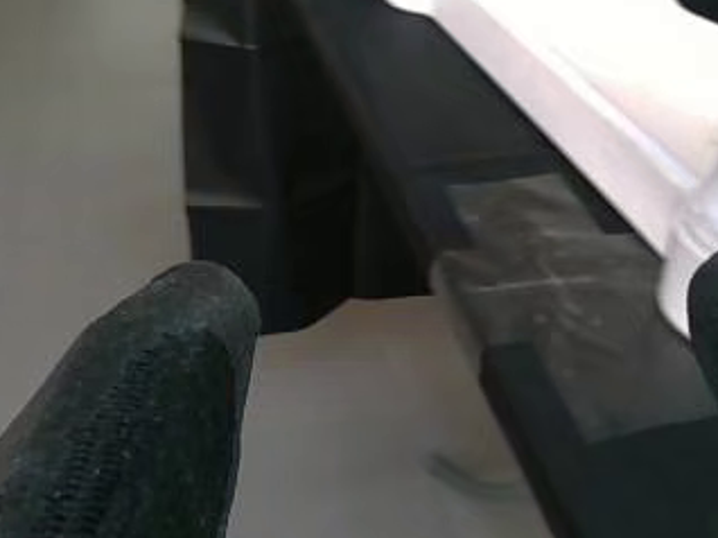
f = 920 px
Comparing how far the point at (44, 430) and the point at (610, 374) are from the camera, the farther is the point at (610, 374).
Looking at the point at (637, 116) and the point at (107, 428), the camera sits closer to the point at (107, 428).
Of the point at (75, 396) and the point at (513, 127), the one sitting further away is the point at (513, 127).
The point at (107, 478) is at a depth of 7 cm.
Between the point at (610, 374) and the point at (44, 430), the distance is 25 cm.
